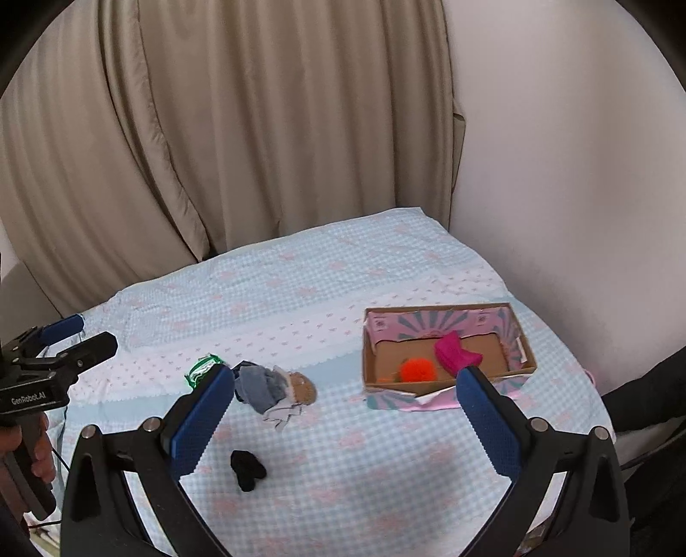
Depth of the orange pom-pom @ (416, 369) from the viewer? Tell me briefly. The orange pom-pom @ (416, 369) is at a depth of 44.7 cm.
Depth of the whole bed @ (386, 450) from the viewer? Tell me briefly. The whole bed @ (386, 450) is at a depth of 38.8 cm.
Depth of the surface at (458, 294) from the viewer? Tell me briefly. The surface at (458, 294) is at a depth of 63.8 cm.
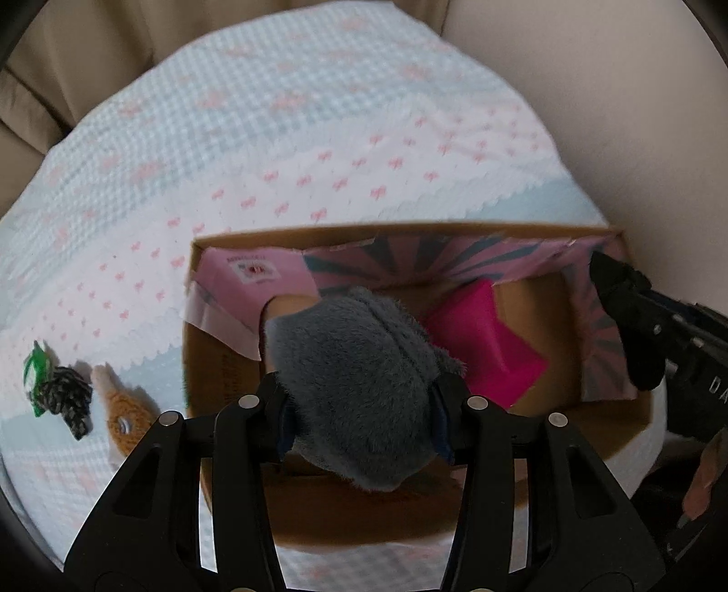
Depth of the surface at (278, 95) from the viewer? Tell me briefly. The surface at (278, 95) is at a depth of 29.2 cm.
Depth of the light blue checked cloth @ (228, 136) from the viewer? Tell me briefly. The light blue checked cloth @ (228, 136) is at a depth of 27.5 cm.
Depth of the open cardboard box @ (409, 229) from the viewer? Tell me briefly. The open cardboard box @ (409, 229) is at a depth of 15.0 cm.
